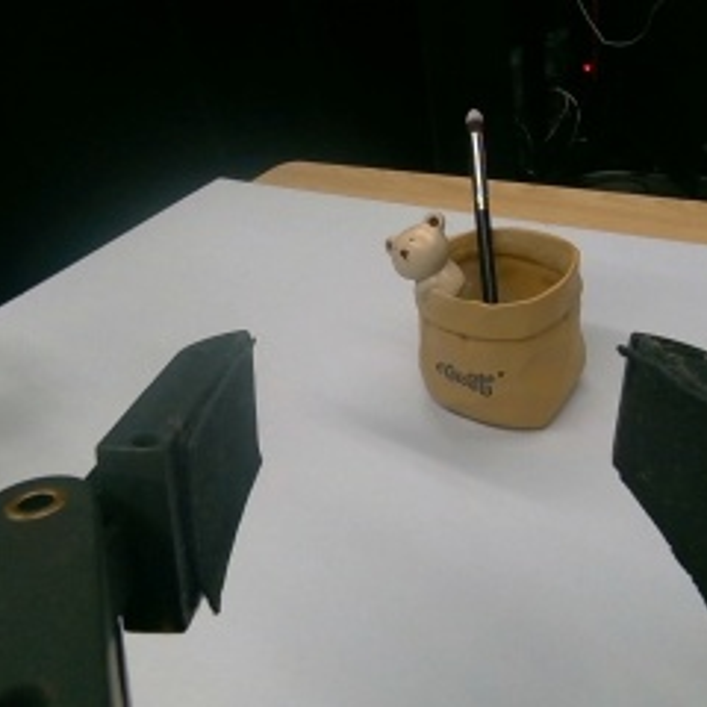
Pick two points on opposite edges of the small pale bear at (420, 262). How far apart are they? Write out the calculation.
True span ≈ 2.2 cm
Edge pixels: (398, 271), (445, 253)
Span in pixels = √((445 − 398)² + (271 − 253)²) = 50 px
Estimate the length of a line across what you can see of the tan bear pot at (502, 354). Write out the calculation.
True span ≈ 10.0 cm
Edge pixels: (502, 228), (502, 425)
Span in pixels = 425 − 228 = 197 px
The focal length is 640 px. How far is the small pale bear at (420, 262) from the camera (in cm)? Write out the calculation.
Distance = focal length × true span ÷ span in pixels = 640 × 2.2 ÷ 50 = 28.2 cm
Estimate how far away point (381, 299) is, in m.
0.45
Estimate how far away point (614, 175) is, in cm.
200.9
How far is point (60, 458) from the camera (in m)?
0.38
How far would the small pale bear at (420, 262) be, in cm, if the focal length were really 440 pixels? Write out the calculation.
Distance = focal length × true span ÷ span in pixels = 440 × 2.2 ÷ 50 = 19.4 cm
